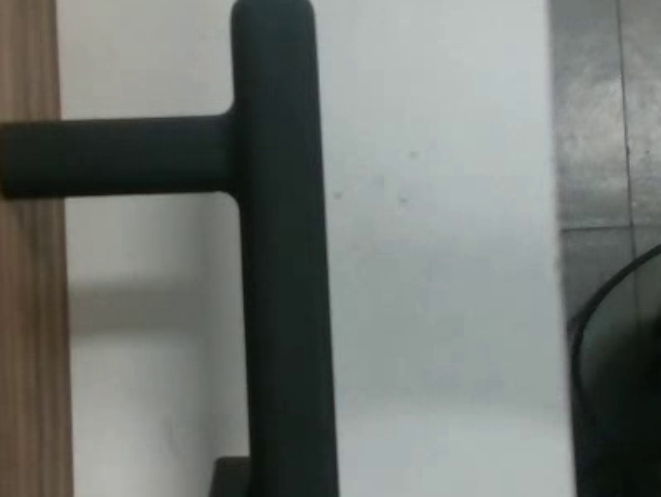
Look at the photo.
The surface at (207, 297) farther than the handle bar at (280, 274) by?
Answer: 9.8 centimeters.
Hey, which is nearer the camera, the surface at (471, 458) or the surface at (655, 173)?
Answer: The surface at (471, 458).
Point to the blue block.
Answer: Not found.
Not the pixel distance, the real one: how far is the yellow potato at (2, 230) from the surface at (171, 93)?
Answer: Not in this picture.
